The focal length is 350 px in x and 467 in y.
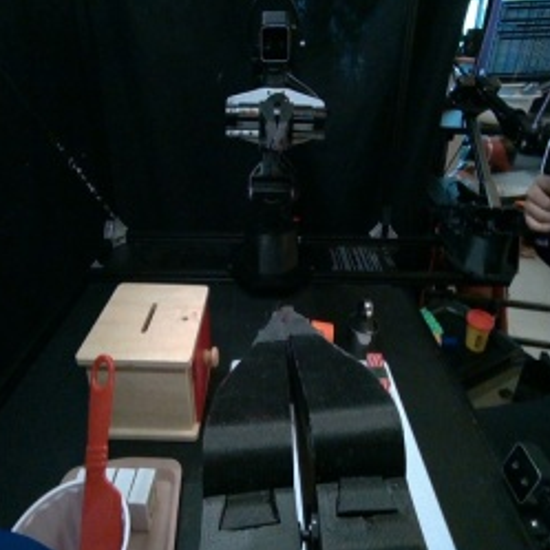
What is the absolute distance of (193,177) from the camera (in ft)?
3.202

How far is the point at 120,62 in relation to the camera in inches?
34.36

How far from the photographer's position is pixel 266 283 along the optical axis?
29.33 inches

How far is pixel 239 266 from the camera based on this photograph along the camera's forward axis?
796mm

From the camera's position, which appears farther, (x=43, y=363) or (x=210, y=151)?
(x=210, y=151)

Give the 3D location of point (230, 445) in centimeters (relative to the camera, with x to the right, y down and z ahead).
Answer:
(-0.9, 2.6, 7.1)

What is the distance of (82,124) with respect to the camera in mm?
832

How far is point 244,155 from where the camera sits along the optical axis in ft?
3.129

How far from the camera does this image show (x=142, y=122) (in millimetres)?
923

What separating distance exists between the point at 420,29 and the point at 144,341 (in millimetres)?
828

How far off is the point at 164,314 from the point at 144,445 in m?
0.135

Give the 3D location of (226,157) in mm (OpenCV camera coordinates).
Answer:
(-134, -243, 957)

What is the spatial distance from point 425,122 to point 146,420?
0.824 metres

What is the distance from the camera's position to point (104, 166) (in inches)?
37.26

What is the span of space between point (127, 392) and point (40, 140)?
47.1 centimetres

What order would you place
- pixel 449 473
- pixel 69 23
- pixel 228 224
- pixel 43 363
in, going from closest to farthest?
pixel 449 473 < pixel 43 363 < pixel 69 23 < pixel 228 224

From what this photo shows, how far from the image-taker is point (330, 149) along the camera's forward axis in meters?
0.933

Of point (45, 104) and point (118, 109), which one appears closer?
point (45, 104)

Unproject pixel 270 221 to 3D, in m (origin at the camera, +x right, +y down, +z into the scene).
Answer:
(-0.010, -0.085, 0.744)

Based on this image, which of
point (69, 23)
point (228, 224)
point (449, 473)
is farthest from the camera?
point (228, 224)

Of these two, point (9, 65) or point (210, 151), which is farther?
point (210, 151)

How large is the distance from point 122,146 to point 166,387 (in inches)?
26.08

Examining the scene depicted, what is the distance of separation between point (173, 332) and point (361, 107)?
2.214ft
